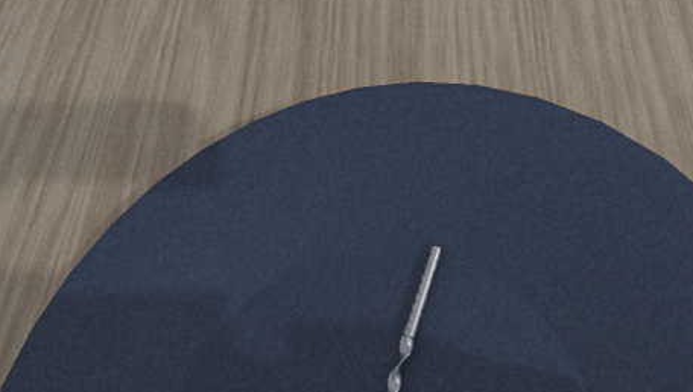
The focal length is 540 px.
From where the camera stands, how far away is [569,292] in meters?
0.12

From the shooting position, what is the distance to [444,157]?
14.1 cm

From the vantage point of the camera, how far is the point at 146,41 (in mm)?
240

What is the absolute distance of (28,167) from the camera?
0.23 meters

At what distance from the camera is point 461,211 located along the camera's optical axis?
5.40 inches

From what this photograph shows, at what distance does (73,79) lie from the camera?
9.72 inches

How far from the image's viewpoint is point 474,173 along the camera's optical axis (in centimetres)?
13.6

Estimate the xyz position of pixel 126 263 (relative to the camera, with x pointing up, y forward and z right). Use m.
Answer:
(-0.020, 0.164, -0.061)

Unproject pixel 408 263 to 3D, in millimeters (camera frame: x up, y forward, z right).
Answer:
(-18, 141, 17)

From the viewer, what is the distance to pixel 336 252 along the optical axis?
15.2 centimetres

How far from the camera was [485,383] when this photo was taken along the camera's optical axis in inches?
4.68

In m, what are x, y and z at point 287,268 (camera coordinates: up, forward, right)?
(-0.021, 0.155, -0.016)
